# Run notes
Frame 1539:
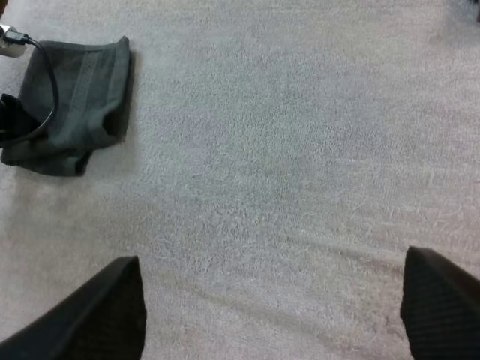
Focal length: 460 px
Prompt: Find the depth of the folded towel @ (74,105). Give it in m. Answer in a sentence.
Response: The depth is 0.564 m.

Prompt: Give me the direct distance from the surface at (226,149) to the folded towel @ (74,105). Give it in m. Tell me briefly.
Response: About 0.216 m apart.

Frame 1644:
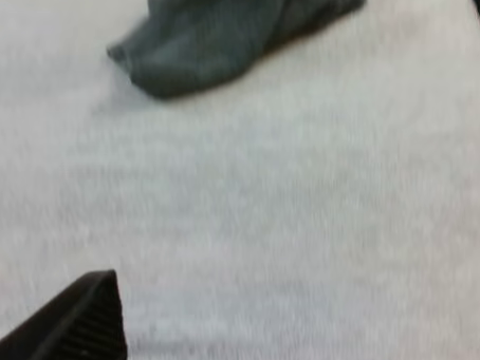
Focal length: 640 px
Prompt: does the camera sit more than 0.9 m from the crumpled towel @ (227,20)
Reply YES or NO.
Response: NO

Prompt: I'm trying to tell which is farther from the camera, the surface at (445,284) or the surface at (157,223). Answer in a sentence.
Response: The surface at (157,223) is the more distant one.

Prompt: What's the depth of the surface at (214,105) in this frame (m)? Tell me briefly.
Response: Around 0.519 m.

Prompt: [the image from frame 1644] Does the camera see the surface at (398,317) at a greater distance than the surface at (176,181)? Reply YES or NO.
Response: NO

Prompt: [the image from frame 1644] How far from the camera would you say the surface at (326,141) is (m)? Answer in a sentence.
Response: That's 0.472 m.

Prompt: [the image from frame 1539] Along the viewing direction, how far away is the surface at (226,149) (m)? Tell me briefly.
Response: Depth: 0.479 m.

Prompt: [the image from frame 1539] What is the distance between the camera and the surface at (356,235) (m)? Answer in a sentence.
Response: It's 0.403 m away.

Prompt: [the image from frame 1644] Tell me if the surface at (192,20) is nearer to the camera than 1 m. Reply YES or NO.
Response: YES

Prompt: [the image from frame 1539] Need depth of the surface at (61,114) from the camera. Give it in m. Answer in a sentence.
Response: I'd say 0.567 m.

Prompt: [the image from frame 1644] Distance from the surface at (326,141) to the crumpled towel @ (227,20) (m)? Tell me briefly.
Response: Estimated: 0.139 m.

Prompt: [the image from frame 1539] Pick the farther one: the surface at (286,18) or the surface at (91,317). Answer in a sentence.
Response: The surface at (286,18) is farther.

